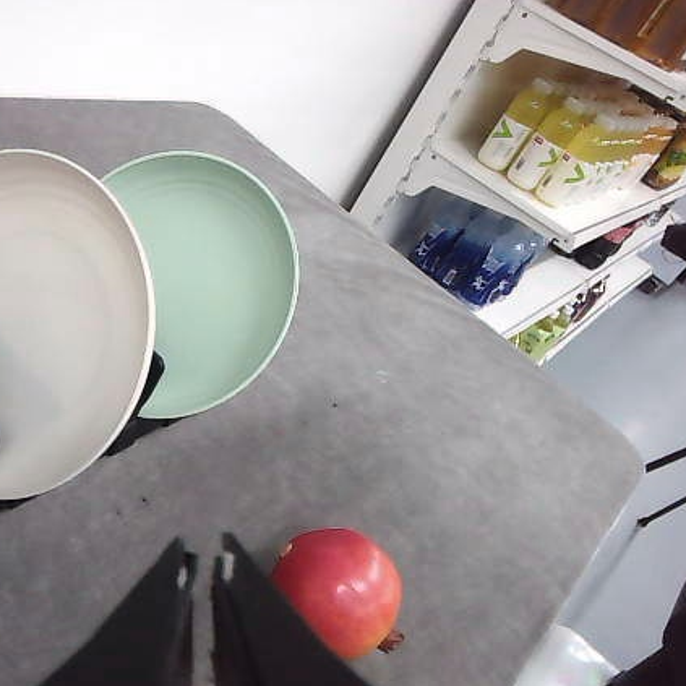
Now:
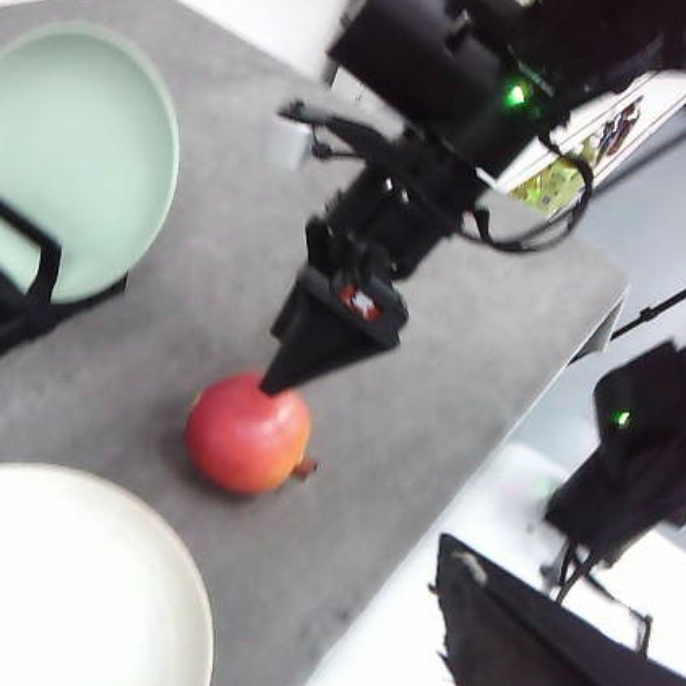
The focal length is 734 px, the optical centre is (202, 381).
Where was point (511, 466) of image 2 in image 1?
[565, 652]
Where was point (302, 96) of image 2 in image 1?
[351, 236]
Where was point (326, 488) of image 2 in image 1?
[398, 659]
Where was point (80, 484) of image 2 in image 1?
hidden
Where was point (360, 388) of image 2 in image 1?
[421, 548]
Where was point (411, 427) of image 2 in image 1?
[470, 597]
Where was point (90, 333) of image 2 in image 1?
[165, 454]
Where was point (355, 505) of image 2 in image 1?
[426, 680]
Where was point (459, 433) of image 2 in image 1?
[515, 610]
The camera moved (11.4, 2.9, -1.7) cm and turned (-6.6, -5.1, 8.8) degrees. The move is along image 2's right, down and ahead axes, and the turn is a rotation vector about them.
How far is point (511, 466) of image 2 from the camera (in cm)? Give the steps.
Match in image 1: (565, 652)
Lens distortion: small
Corrected for the turn = (565, 652) rotated by (6.6, 5.1, -8.8) degrees = (669, 507)
Disparity in x = 669 - 511 = 158 px
Pixels from centre = 669 - 202 = 467 px
Depth = (focal length × move right - pixels from centre × move ahead) / disparity = (734 × 11.4 - 467 × (-1.7)) / 158 = (8367.6 - (-793.9)) / 158 = 9161.5 / 158 = 58.0 cm
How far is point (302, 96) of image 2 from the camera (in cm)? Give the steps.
Match in image 1: (351, 236)
Lens distortion: small
Corrected for the turn = (351, 236) rotated by (6.6, 5.1, -8.8) degrees = (394, 114)
Disparity in x = 394 - 302 = 92 px
Pixels from centre = 394 - 202 = 192 px
Depth = (focal length × move right - pixels from centre × move ahead) / disparity = (734 × 11.4 - 192 × (-1.7)) / 92 = (8367.6 - (-326.4)) / 92 = 8694 / 92 = 94.5 cm
